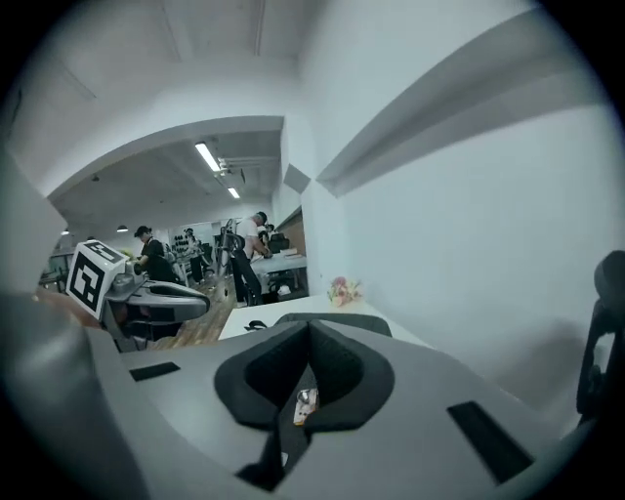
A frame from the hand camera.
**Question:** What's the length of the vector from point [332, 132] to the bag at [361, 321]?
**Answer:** roughly 900mm

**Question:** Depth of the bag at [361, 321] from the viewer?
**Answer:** roughly 343mm

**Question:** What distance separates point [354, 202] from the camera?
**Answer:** roughly 893mm

